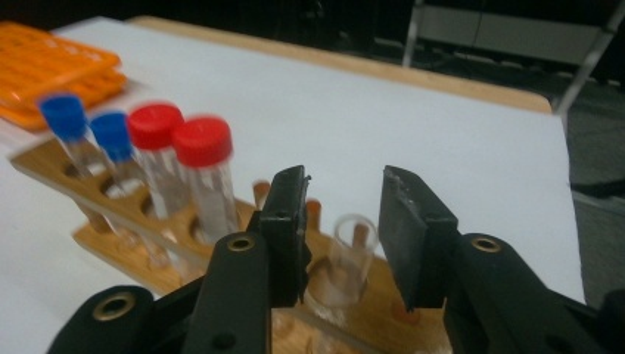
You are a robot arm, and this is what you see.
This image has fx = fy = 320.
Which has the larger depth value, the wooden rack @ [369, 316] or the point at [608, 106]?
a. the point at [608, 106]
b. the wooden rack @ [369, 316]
a. the point at [608, 106]
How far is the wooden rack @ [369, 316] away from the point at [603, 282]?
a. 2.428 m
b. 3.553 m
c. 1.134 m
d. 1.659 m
c. 1.134 m
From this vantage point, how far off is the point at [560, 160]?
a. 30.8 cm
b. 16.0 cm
a. 30.8 cm
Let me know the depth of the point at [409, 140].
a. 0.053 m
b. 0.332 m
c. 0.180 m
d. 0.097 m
b. 0.332 m
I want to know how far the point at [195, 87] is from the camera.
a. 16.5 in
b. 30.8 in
a. 16.5 in
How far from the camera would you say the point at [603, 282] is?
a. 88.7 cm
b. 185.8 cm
a. 88.7 cm
